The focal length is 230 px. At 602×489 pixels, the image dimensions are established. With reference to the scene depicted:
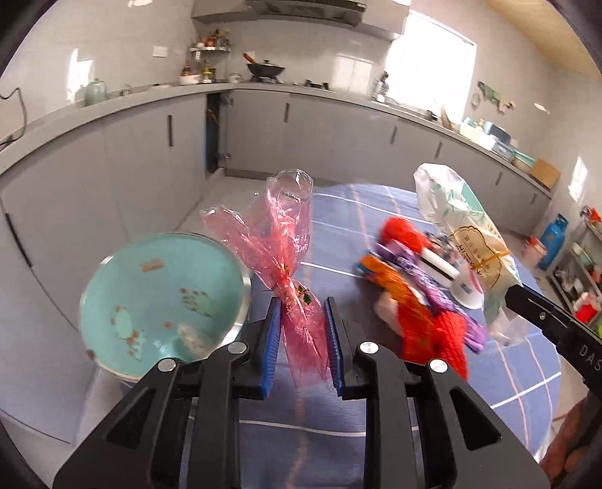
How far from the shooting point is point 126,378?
14.1 cm

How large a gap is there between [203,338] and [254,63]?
1796 mm

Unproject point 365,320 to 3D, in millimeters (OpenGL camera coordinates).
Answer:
(65, -74, -223)

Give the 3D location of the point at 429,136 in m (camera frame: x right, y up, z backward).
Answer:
(1.009, 0.878, -1.484)

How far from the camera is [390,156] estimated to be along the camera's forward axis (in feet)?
5.364

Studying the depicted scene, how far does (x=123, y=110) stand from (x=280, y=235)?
783mm

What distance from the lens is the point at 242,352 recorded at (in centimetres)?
7.5

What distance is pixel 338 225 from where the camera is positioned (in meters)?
0.351

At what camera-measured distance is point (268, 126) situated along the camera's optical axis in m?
1.542

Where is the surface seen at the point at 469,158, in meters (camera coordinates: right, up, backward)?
(1.480, 0.787, -1.542)

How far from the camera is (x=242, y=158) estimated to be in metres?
1.707

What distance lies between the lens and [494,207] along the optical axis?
5.942 ft

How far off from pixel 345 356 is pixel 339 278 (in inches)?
7.52

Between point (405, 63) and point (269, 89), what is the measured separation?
139.9 centimetres

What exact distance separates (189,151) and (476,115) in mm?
2803

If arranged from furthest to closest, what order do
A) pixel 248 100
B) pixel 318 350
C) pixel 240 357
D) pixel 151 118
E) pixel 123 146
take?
pixel 248 100 > pixel 151 118 > pixel 123 146 > pixel 318 350 > pixel 240 357

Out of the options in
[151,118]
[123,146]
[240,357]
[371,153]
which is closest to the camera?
[240,357]

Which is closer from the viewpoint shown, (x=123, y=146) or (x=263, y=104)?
(x=123, y=146)

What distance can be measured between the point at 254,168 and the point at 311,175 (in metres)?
0.459

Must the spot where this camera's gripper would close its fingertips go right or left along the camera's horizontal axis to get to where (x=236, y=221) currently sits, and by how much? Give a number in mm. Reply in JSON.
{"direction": "left", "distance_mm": 39}

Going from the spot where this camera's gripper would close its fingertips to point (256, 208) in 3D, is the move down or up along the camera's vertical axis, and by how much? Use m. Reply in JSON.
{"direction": "up", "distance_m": 0.058}

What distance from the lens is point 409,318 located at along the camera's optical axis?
0.598ft

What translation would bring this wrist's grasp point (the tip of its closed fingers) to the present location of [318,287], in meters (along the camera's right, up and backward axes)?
(0.018, -0.008, -0.114)

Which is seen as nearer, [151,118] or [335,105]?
[151,118]

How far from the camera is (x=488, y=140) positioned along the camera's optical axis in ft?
4.766

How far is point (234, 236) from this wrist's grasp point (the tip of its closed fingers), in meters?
0.057
